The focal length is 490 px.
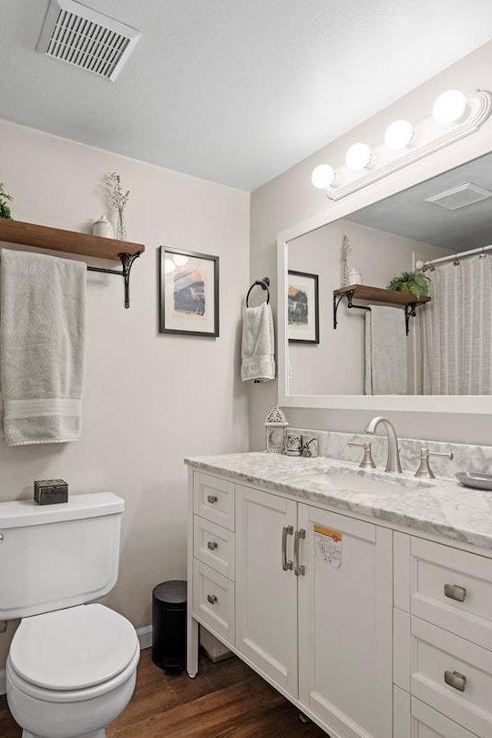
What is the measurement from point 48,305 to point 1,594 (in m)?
1.11

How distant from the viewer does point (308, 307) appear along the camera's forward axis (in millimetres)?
2315

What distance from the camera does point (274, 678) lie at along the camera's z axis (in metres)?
1.59

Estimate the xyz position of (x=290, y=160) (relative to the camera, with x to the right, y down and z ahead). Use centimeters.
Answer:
(22, -101, 240)

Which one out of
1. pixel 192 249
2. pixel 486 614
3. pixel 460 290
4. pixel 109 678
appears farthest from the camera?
pixel 192 249

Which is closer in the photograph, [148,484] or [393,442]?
[393,442]

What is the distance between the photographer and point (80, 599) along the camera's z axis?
1.86 meters

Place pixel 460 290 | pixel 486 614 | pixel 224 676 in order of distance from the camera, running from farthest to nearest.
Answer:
pixel 224 676 → pixel 460 290 → pixel 486 614

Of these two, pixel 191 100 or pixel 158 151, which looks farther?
pixel 158 151

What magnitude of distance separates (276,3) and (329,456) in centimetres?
165

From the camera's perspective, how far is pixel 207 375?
8.44 ft

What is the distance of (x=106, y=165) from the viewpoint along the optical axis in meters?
2.30

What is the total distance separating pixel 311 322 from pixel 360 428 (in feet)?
1.83

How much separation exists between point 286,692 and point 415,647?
624 millimetres

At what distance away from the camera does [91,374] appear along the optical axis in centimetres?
221

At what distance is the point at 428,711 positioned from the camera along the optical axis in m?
1.09

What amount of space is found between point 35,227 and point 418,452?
5.64ft

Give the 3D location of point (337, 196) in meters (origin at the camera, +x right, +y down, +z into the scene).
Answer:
(0.39, -0.74, 2.13)

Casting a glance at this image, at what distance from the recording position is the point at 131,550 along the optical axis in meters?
2.29

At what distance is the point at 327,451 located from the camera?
85.8 inches

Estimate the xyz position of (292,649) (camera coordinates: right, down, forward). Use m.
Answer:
(0.15, 0.89, 1.52)

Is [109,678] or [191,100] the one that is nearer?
[109,678]

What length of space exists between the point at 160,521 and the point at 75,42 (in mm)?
1976
